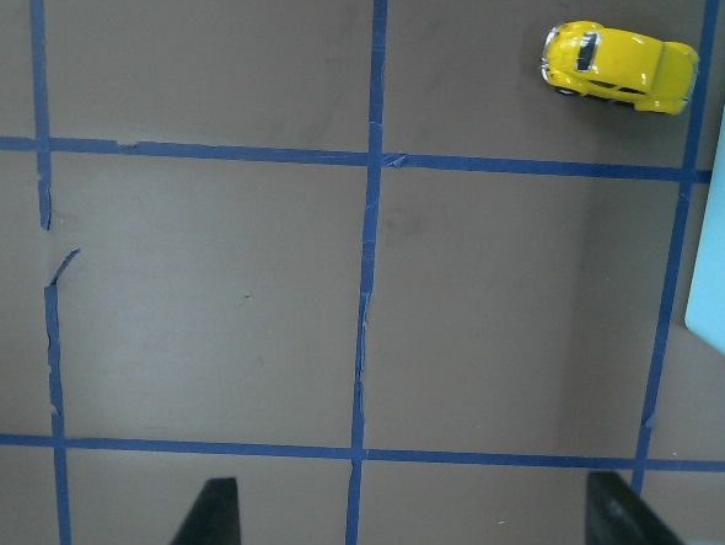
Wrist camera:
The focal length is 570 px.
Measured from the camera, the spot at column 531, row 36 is 0.412 metres away.
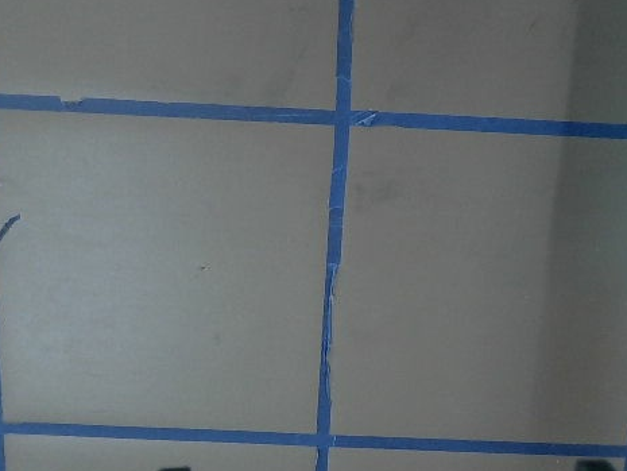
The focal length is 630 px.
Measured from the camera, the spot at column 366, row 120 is 0.429 metres away.
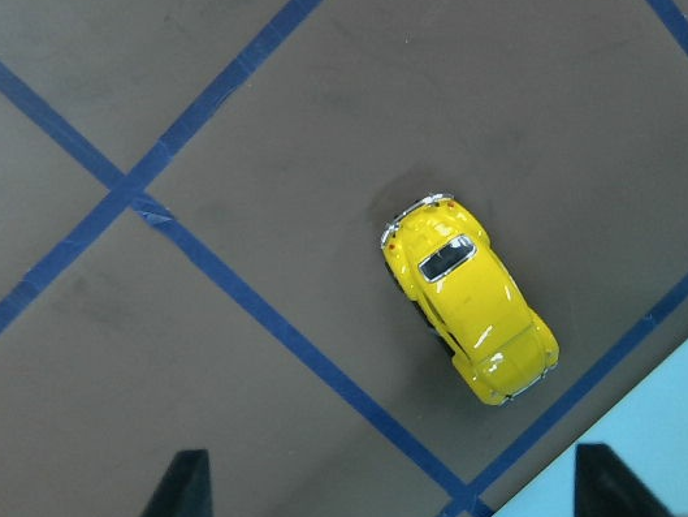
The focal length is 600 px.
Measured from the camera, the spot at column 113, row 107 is 0.266 metres away.
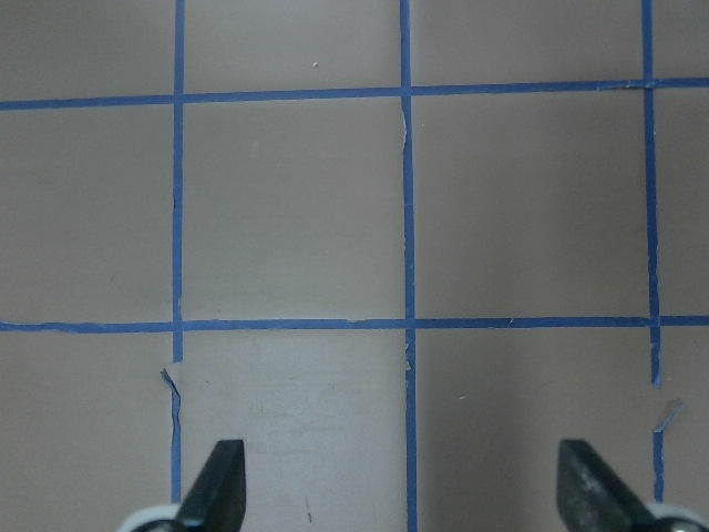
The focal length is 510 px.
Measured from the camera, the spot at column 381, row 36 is 0.533 metres away.
